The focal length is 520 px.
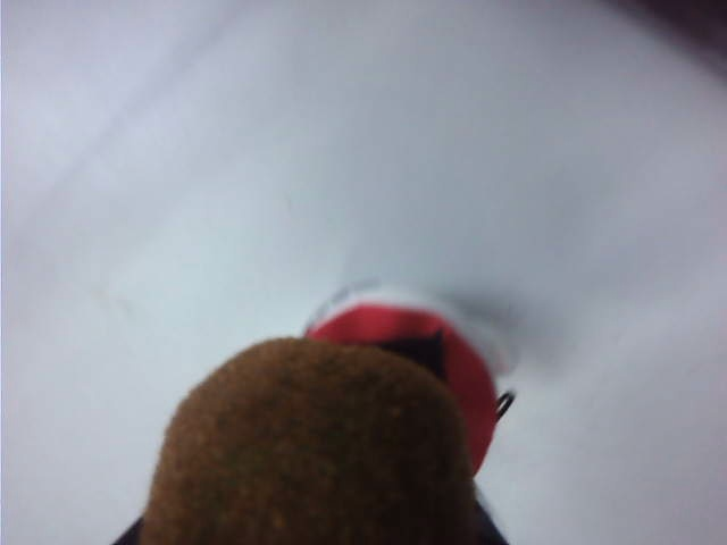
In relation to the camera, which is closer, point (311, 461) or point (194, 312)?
point (311, 461)

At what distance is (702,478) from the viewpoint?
6.27 inches

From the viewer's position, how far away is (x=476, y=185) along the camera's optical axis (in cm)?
15.6

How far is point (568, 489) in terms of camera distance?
16.7 centimetres

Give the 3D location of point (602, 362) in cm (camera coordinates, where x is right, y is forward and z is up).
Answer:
(7.1, 15.8, -2.8)

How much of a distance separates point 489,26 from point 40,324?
7.25 inches

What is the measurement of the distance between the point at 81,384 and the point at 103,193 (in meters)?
0.07

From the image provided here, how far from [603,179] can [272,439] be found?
0.412 ft

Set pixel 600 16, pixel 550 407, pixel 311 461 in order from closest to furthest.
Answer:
pixel 311 461, pixel 600 16, pixel 550 407

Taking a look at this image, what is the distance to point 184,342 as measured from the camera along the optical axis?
0.597ft

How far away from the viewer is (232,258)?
173mm

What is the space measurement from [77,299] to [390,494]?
163mm

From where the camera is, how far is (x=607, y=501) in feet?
0.55

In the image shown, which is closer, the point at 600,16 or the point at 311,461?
the point at 311,461

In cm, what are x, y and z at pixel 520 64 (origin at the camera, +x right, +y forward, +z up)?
(4.3, 14.8, 5.9)

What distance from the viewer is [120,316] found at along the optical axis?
184 mm

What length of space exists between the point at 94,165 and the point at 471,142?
12.5cm

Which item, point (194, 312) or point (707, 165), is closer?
point (707, 165)

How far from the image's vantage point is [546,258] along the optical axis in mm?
156

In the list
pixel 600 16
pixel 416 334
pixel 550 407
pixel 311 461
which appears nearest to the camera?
pixel 311 461

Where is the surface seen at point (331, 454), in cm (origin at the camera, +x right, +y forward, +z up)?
(-0.5, 6.4, -2.3)

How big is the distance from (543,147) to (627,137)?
0.02 m

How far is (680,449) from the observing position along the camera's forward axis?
0.522ft
